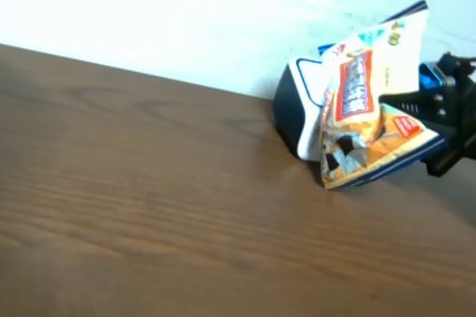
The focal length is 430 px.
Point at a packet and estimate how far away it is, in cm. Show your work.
Location: (376, 138)
Opposite edges: (367, 28), (383, 174)
Span in the image = √((383 − 367)² + (174 − 28)²) = 147 px
Actual span ≈ 16.3 cm
Depth = focal length × actual span / span in the image = 430 × 16.3 / 147 = 47.7 cm
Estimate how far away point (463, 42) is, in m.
0.606
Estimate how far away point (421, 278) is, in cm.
39.8
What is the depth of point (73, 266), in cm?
30.0
